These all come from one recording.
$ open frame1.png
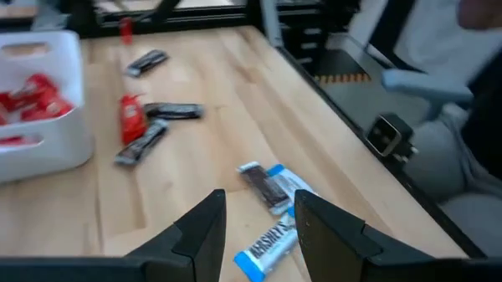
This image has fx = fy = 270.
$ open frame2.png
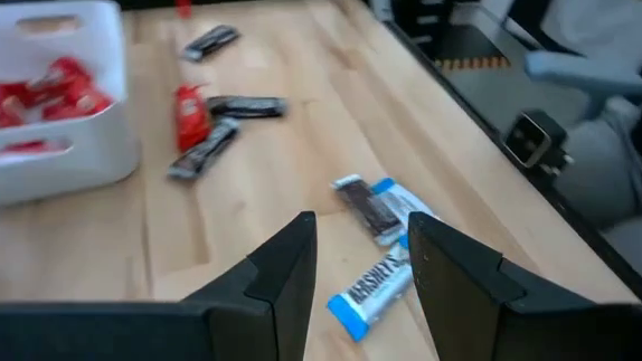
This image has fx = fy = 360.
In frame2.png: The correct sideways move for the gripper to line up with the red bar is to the left.
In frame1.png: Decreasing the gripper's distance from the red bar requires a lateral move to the left.
